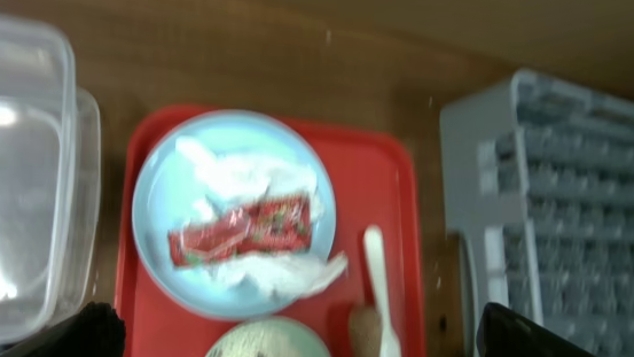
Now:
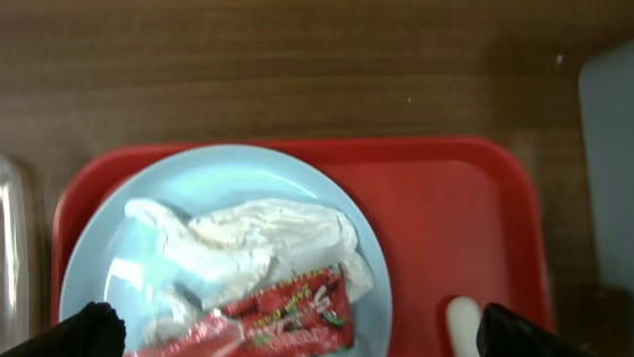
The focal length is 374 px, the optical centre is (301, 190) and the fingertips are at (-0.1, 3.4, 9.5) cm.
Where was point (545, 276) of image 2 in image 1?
[417, 221]
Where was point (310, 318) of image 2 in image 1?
[287, 226]
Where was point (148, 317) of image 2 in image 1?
[184, 216]
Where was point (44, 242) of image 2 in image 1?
[110, 163]
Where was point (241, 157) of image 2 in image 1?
[253, 121]
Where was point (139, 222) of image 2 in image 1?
[184, 152]
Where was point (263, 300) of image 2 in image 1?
[263, 209]
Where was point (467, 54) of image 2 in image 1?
[381, 89]
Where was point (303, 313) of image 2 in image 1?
[284, 222]
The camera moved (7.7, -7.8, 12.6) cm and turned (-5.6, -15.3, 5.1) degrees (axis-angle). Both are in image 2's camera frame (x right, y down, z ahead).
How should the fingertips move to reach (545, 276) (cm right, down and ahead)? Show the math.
Same point in image 1: (417, 221)
Lens distortion: small
Corrected for the turn = (417, 221) rotated by (5.6, 15.3, -5.1) degrees = (540, 169)
Parallax in y = 169 - 276 = -107 px
Pixels from centre = 169 - 190 = -21 px
Depth = (focal length * move down - pixels from centre * move ahead) / parallax = (374 * (-7.8) - (-21) * 12.6) / (-107) = (-2917.2 - (-264.6)) / (-107) = -2652.6 / (-107) = 24.8 cm
Right of the camera: about 16.3 cm
Down from the camera: about 5.8 cm
From the fingertips = (right, down, depth) - fingertips = (16.3, 5.8, 24.8) - (-0.1, 3.4, 9.5) = (16.4, 2.4, 15.3) cm
Between the fingers? no
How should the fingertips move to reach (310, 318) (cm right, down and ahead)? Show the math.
Same point in image 1: (287, 226)
Lens distortion: small
Corrected for the turn = (287, 226) rotated by (5.6, 15.3, -5.1) degrees = (390, 186)
Parallax in y = 186 - 318 = -132 px
Pixels from centre = 186 - 190 = -4 px
Depth = (focal length * move down - pixels from centre * move ahead) / parallax = (374 * (-7.8) - (-4) * 12.6) / (-132) = (-2917.2 - (-50.4)) / (-132) = -2866.8 / (-132) = 21.7 cm
Right of the camera = (x - centre x) * depth / focal length = (310 - 301) * 21.7 / 374 = 0.5 cm
Down from the camera = (y - centre y) * depth / focal length = (318 - 190) * 21.7 / 374 = 7.4 cm
From the fingertips = (right, down, depth) - fingertips = (0.5, 7.4, 21.7) - (-0.1, 3.4, 9.5) = (0.6, 4.0, 12.2) cm
Between the fingers? no
